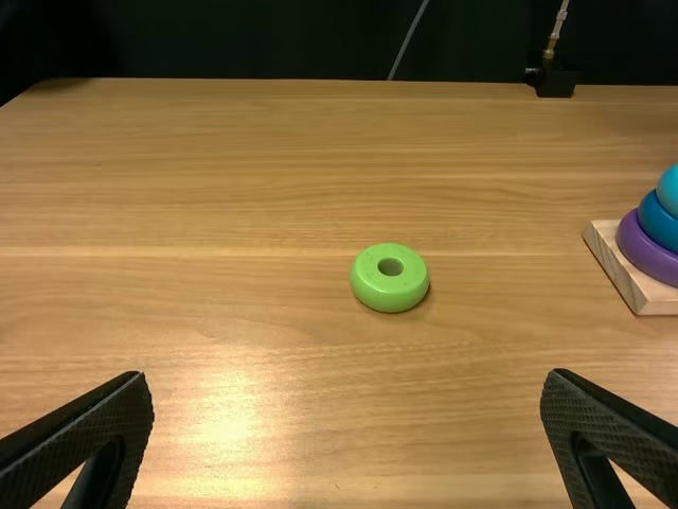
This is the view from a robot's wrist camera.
- Let me know how far beyond pixel (350, 273) pixel (135, 170) sits along the viewing direction.
A. 0.03 m
B. 0.01 m
C. 0.06 m
D. 0.12 m
- D. 0.12 m
- Estimate depth: pixel (394, 225).
A. 0.19 m
B. 0.34 m
- B. 0.34 m
- Say the depth of pixel (190, 478).
A. 0.33 m
B. 0.07 m
C. 0.19 m
D. 0.12 m
- C. 0.19 m
- From where this photo was taken, how far away is pixel (297, 411)?
A. 0.42 m
B. 0.22 m
- B. 0.22 m
- For my depth test, please say which of pixel (632, 154) and pixel (67, 339) is the farther object.
A. pixel (67, 339)
B. pixel (632, 154)
- B. pixel (632, 154)
- Please compute the straight-line distance between pixel (350, 273) and pixel (190, 478).
A. 0.27 m
B. 0.48 m
C. 0.15 m
D. 0.87 m
- C. 0.15 m
